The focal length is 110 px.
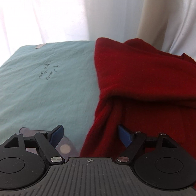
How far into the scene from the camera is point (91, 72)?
25.6cm

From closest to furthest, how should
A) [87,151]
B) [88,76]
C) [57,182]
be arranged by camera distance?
[57,182] < [87,151] < [88,76]

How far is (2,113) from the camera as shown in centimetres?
18.4

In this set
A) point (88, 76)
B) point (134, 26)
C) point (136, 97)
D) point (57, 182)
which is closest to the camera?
point (57, 182)

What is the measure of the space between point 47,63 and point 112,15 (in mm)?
275

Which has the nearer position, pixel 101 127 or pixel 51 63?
pixel 101 127

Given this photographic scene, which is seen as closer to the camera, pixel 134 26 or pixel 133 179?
pixel 133 179

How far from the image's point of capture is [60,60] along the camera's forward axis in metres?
0.294

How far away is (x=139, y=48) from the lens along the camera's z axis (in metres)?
0.279

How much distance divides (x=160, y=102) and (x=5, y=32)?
59.7 cm

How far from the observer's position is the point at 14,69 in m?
0.286

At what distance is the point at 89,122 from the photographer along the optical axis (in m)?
0.178

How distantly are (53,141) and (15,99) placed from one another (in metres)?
0.189

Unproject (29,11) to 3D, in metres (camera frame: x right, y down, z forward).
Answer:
(-0.261, -0.346, 0.286)

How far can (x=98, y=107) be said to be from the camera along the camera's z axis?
17.1 centimetres

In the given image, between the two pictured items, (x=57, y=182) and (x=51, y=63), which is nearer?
(x=57, y=182)

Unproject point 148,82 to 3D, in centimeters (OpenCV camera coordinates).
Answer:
(8.9, -2.7, 18.4)

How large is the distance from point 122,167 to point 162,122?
0.140 metres

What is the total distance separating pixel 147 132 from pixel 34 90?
235 millimetres

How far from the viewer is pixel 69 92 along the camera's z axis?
219mm

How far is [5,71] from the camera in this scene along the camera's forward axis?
285mm

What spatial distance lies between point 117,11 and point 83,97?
322mm

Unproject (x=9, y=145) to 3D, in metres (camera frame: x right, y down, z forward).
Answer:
(-0.070, 0.039, 0.064)
